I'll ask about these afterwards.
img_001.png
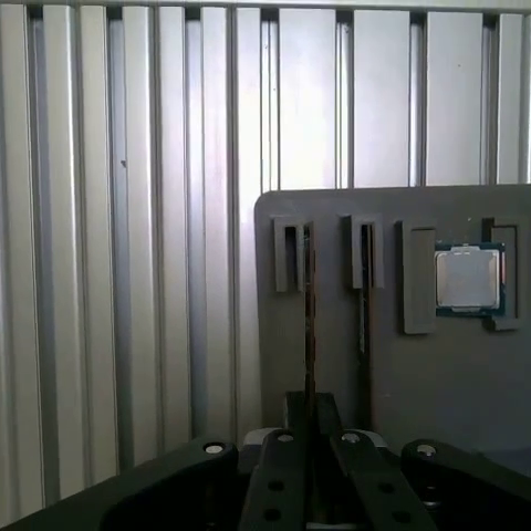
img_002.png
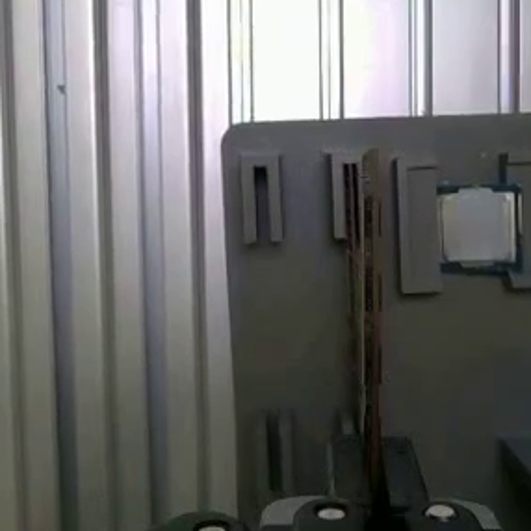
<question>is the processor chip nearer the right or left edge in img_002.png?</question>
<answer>right</answer>
